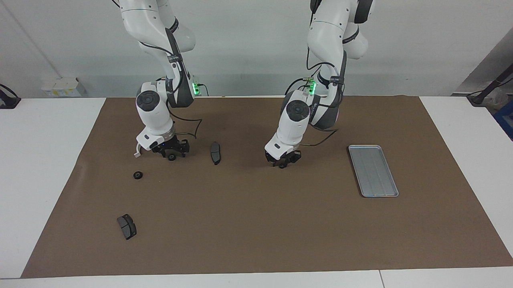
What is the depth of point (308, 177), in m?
0.981
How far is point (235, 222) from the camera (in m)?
0.872
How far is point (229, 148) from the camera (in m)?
1.058
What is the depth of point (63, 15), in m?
1.476
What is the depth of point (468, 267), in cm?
80.5
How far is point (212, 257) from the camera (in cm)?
80.4
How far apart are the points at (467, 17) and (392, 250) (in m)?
1.701
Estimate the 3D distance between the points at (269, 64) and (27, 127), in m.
1.450
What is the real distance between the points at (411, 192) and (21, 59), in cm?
247.1
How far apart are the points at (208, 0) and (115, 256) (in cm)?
139.4
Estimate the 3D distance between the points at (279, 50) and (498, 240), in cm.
151.0
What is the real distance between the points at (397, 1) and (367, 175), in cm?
120.3
